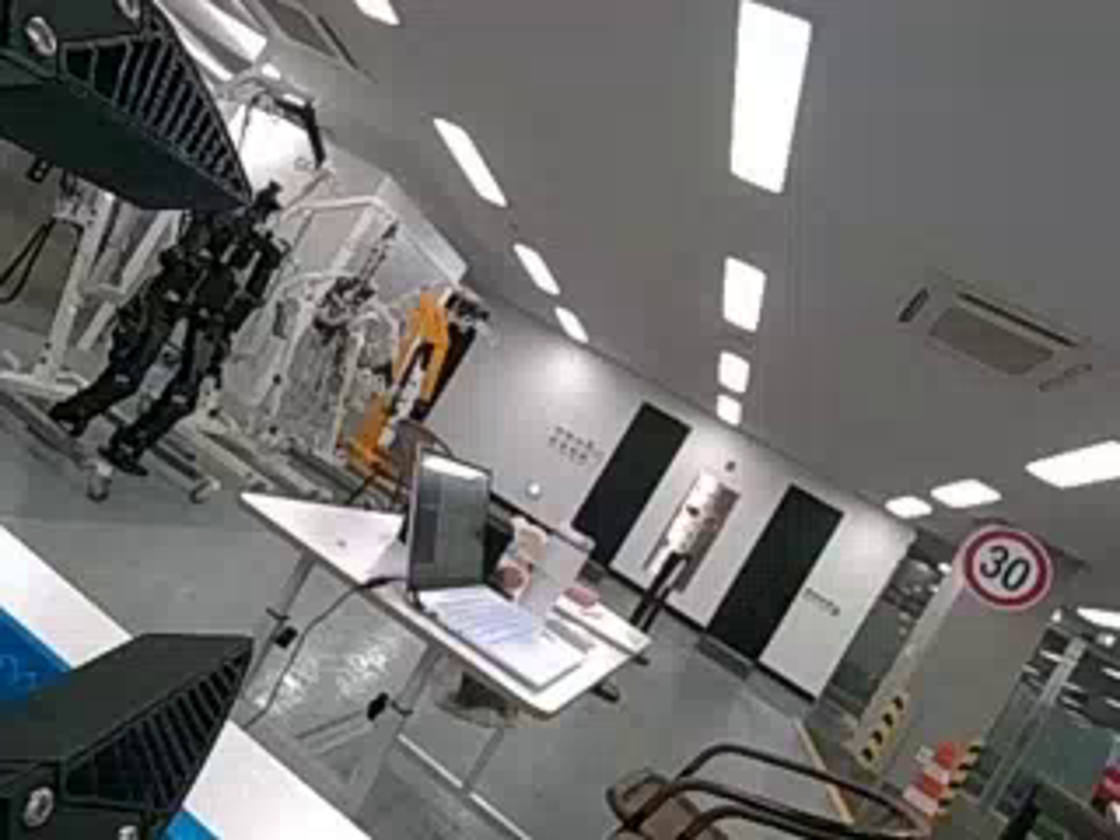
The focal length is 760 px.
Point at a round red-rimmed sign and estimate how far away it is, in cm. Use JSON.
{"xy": [1006, 558], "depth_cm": 424.4}
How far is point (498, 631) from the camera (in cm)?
122.9
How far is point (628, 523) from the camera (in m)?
8.206
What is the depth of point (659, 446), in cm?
826.7
